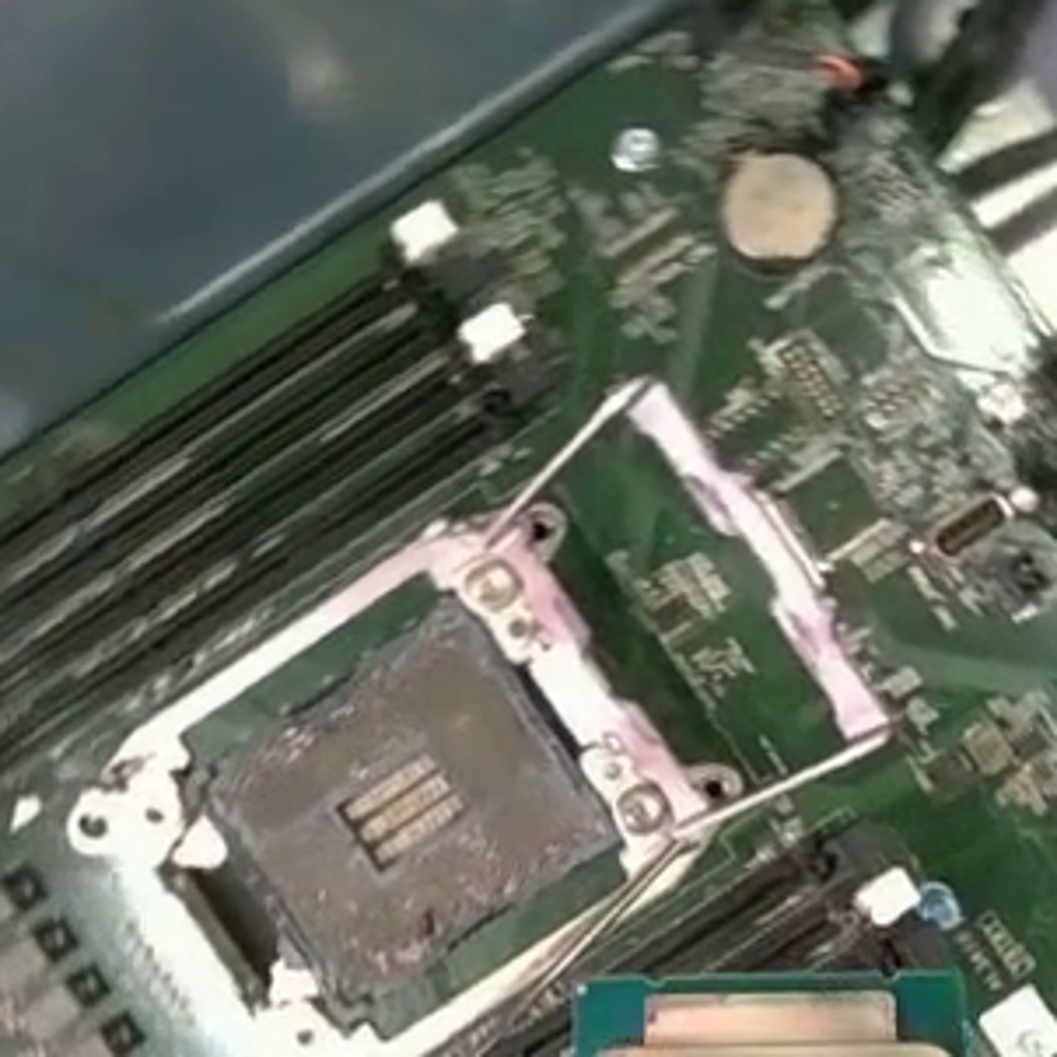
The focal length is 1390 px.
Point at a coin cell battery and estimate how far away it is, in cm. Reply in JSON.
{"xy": [785, 204], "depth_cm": 24.0}
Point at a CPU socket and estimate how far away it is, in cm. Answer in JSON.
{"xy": [397, 810], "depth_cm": 24.1}
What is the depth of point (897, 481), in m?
0.246
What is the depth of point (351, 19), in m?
0.188
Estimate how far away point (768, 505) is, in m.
0.246
